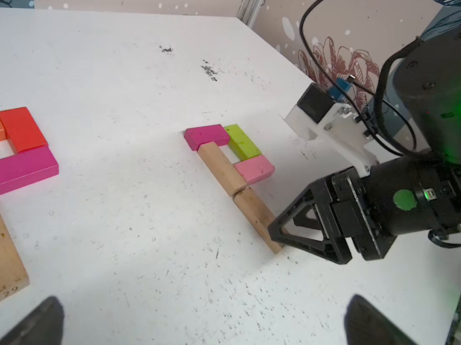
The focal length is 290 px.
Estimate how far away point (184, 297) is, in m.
0.26
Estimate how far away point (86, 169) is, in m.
0.32
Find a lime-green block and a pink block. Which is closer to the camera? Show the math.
Lime-green block: at (242, 145), depth ≈ 41.3 cm
Pink block: at (9, 174), depth ≈ 26.7 cm
Depths: 26.7 < 41.3
Closer to the camera: pink block
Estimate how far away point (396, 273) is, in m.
0.36
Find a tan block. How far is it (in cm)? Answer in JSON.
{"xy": [3, 271], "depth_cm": 21.3}
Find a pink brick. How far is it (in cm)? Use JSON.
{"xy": [256, 168], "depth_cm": 38.8}
